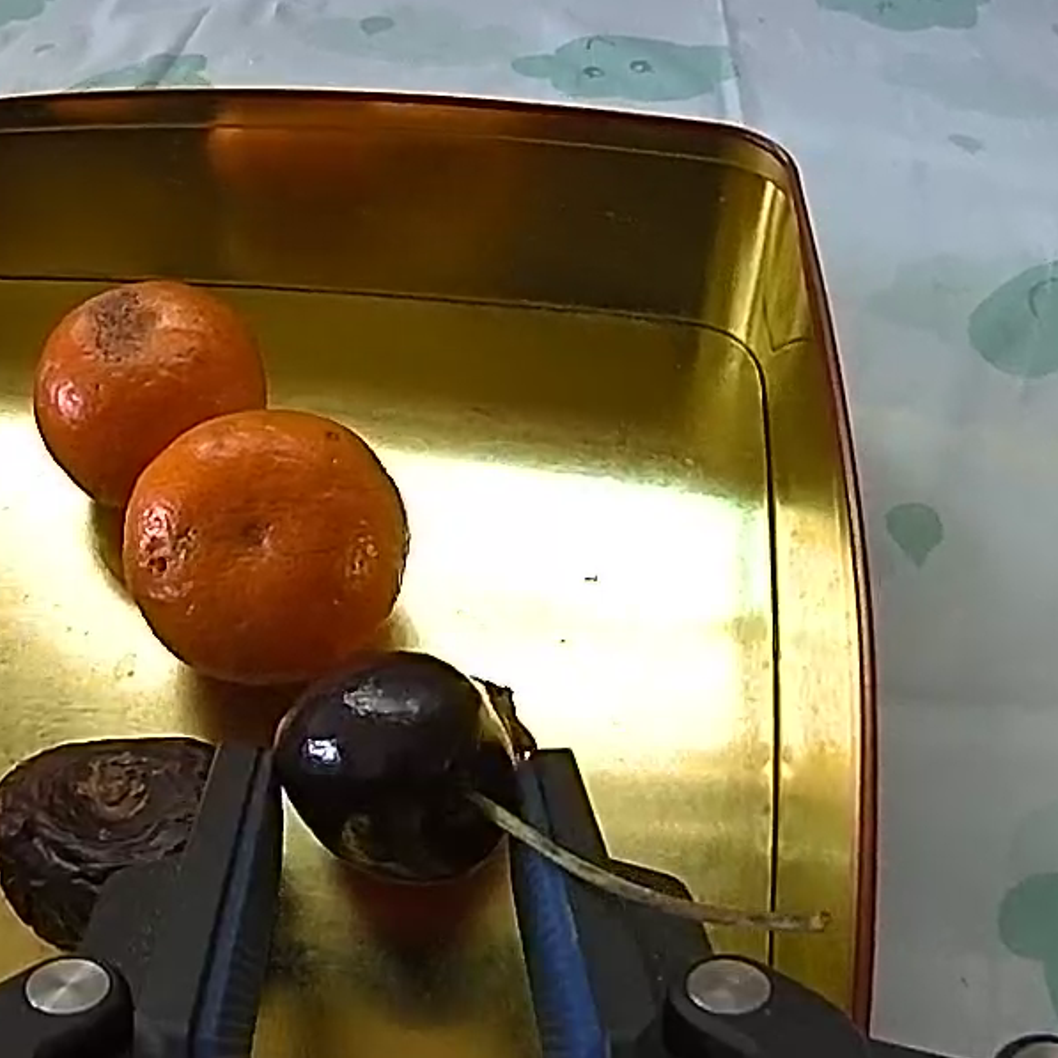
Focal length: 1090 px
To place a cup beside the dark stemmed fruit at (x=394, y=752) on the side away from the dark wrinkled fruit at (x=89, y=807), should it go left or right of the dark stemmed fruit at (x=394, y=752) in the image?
Right.
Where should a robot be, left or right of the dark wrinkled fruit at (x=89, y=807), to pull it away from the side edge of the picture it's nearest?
Right.
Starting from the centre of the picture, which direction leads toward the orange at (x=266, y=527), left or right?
Left.
